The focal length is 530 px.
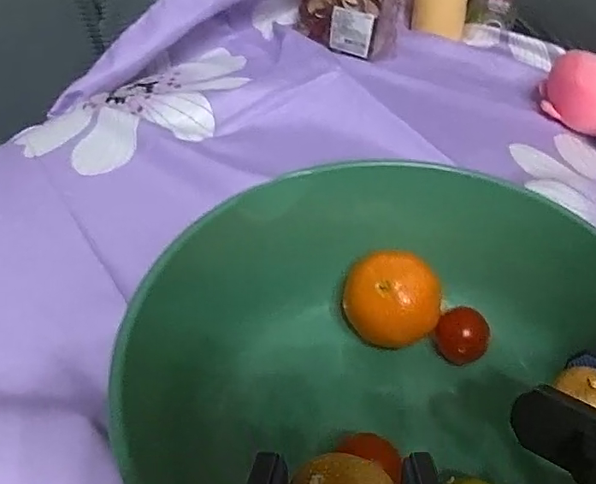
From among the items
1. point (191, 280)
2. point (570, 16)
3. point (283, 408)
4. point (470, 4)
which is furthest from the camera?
point (470, 4)

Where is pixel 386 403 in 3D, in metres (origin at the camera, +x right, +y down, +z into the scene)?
(0.040, 0.073, 0.228)

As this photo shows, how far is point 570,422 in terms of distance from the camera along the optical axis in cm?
11.0

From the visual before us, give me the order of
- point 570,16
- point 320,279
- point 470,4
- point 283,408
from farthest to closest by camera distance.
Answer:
point 470,4 > point 570,16 > point 320,279 > point 283,408

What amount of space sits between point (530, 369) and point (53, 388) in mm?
233

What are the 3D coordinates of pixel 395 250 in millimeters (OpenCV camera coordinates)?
(45, 4, 244)

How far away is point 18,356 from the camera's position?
0.247 m

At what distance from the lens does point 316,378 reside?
23.6cm

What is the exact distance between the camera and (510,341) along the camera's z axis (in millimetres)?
242

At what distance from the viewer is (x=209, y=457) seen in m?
0.193

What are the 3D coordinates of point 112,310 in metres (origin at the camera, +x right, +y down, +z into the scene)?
(-0.099, 0.034, 0.267)

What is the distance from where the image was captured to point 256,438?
21.1 cm

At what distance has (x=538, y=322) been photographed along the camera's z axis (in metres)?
0.235

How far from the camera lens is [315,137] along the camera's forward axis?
1.279ft

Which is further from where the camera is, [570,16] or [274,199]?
[570,16]

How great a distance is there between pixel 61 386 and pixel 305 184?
0.491 ft

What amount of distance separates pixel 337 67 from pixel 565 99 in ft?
0.722

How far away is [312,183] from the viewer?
0.231m

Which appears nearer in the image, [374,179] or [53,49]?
[374,179]

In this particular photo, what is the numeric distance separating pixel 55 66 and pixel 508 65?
0.497 m

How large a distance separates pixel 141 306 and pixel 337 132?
258 millimetres

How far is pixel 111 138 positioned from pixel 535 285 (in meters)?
0.324
